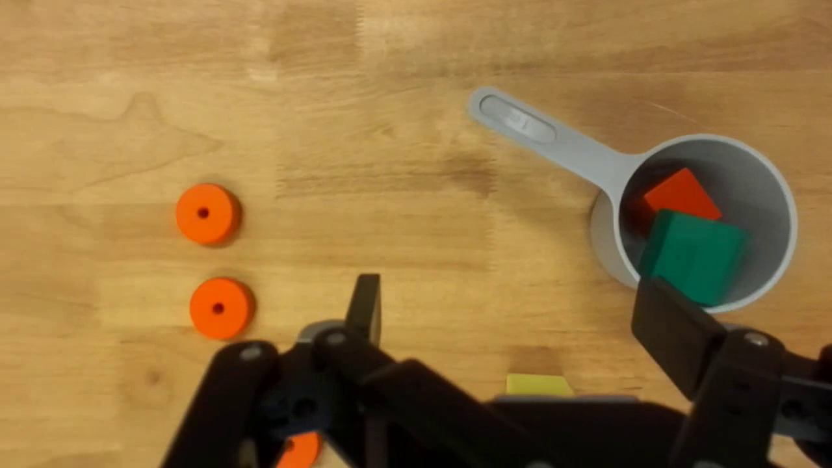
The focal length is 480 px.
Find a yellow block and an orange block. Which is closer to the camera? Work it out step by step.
Yellow block: pixel (524, 384), depth: about 28.3 cm
Orange block: pixel (677, 194), depth: about 25.1 cm
Comparison: 25.1 < 28.3
Closer: orange block
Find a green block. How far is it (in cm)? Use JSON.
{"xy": [694, 249], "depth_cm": 21.9}
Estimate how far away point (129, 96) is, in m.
0.299
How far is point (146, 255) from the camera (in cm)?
29.5
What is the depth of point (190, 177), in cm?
29.6
